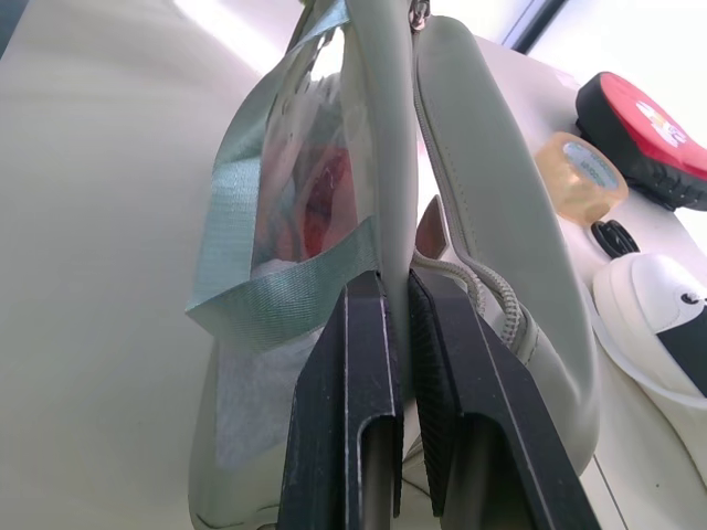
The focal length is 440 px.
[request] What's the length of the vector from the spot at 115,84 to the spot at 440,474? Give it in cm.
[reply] 34.0
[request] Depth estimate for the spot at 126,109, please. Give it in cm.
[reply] 29.7
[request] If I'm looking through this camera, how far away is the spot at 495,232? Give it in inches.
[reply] 4.9
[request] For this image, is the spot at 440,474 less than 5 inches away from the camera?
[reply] Yes
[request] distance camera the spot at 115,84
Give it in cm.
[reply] 30.6
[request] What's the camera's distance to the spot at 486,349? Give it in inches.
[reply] 2.6
